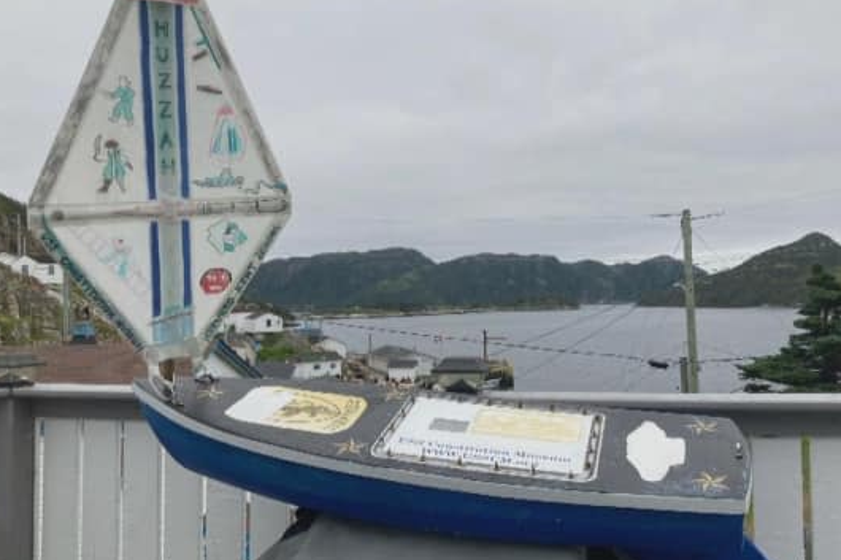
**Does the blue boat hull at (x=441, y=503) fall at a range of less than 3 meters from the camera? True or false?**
true

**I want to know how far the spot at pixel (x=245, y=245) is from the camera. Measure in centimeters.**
about 226.4 centimeters

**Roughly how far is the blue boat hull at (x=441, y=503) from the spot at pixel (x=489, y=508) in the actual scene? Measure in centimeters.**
about 10.8 centimeters

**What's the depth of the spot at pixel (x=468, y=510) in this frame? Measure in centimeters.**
about 220.0 centimeters

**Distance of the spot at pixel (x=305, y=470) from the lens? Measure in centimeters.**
about 221.2 centimeters

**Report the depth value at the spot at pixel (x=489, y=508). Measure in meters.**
about 2.199 meters

